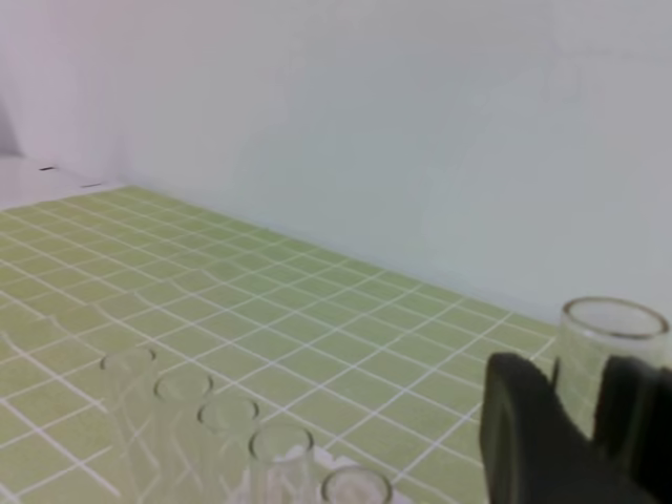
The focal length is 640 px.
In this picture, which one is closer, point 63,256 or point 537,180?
point 537,180

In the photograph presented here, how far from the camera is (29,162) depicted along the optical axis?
3.741 feet

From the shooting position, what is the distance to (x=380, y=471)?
37.6 cm

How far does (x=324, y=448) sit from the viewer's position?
0.393 m

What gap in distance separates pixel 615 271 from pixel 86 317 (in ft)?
1.469

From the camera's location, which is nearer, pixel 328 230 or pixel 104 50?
pixel 328 230

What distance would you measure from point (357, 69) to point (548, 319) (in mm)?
311

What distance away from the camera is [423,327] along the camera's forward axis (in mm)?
562

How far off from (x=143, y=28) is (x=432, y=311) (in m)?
0.565

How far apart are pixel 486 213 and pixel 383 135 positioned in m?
0.136

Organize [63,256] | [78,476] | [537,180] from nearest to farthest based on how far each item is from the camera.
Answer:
[78,476] < [537,180] < [63,256]

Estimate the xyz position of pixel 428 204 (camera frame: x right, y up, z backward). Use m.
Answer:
(0.105, 0.066, -0.643)

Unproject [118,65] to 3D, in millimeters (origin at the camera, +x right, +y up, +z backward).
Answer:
(-297, 293, -923)

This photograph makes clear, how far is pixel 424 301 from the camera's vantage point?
61.5 centimetres

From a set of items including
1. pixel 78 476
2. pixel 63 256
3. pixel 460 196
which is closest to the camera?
pixel 78 476

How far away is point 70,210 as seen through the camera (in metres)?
0.828

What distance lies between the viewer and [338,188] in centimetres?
71.3

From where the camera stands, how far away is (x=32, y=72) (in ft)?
3.550

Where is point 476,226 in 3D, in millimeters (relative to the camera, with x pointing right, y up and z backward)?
(145, 41, -614)

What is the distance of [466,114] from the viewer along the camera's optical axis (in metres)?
0.591

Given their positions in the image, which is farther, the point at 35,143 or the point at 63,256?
the point at 35,143

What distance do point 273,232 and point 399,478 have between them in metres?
0.463

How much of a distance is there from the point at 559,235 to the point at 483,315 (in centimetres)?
9.8
